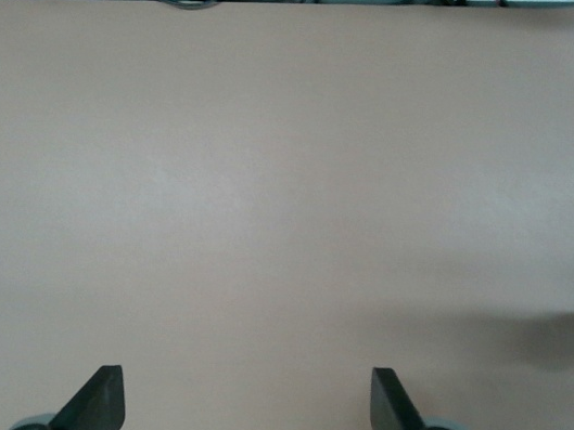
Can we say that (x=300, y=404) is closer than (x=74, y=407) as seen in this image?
No

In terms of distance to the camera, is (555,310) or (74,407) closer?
(74,407)

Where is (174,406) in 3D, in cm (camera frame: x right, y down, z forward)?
(-16.9, 28.7, 60.9)

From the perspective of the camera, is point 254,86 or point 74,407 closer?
point 74,407

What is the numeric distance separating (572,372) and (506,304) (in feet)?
0.426

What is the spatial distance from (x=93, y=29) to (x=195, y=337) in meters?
0.485

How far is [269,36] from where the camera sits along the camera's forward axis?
0.616 meters

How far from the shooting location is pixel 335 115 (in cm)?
60.9

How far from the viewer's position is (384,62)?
23.93 inches

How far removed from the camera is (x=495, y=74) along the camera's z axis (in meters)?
0.600

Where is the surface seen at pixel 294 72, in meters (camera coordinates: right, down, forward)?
(0.010, -0.205, 0.613)

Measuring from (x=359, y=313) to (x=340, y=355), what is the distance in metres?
0.068

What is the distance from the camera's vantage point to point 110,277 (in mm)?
618

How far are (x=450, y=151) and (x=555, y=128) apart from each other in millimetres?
144

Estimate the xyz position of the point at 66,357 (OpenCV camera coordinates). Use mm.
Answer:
(-337, 219, 618)

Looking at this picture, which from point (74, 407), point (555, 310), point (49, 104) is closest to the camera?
point (74, 407)

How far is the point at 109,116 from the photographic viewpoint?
2.048 ft

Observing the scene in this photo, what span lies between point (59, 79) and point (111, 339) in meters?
0.401

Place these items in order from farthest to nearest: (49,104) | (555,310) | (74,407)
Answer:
(49,104) → (555,310) → (74,407)

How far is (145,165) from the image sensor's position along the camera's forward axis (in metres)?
0.620

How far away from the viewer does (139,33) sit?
2.052ft

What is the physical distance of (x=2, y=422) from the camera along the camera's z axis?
620 millimetres

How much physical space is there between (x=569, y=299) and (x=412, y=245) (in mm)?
227
